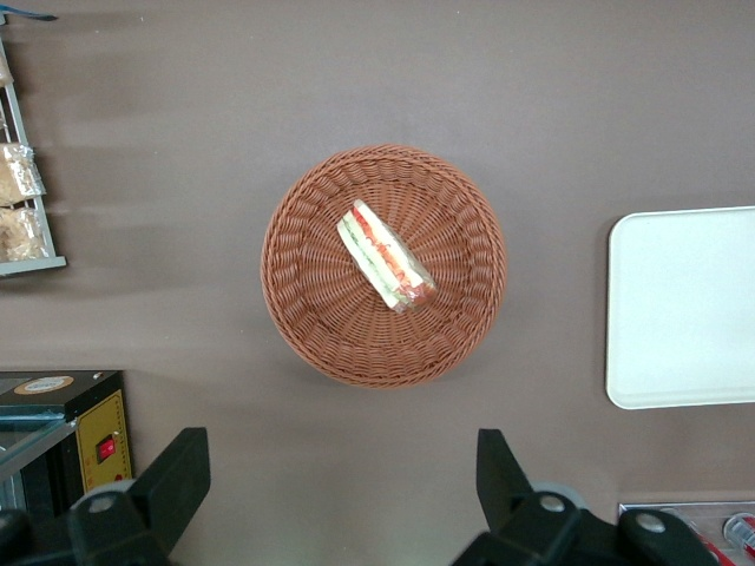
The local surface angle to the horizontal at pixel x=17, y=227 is 15°.
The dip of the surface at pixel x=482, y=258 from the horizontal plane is 62°.
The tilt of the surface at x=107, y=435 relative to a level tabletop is 88°.
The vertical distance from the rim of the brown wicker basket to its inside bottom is 5 centimeters.
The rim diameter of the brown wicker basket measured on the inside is 28 centimeters.
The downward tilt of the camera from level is 81°.
